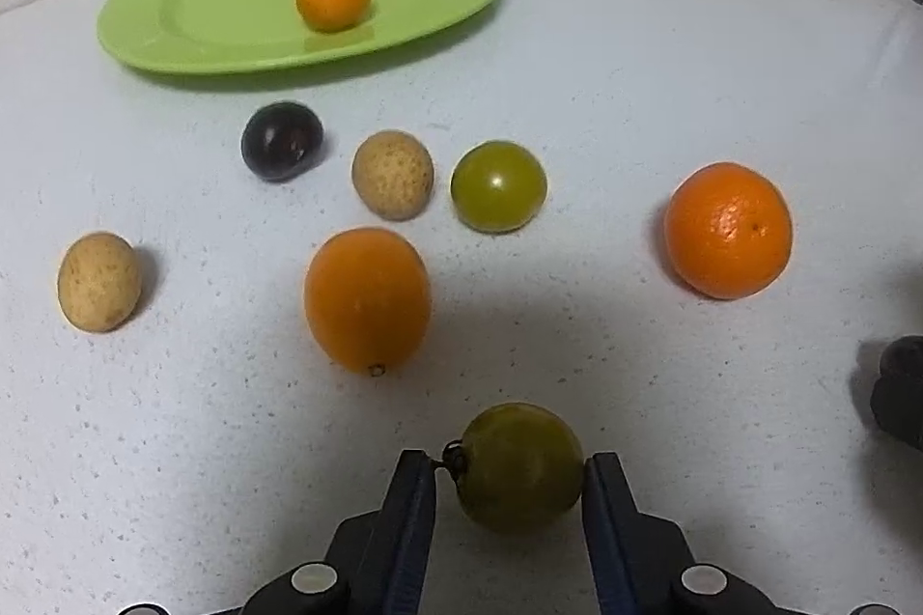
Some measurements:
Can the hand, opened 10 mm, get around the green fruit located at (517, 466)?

No.

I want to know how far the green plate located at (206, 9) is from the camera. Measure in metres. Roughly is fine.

0.25 m.

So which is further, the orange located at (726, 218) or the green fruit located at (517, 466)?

The orange.

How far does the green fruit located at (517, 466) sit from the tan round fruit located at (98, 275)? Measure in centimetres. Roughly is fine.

12 cm.

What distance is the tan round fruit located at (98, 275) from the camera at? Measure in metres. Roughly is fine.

0.13 m.

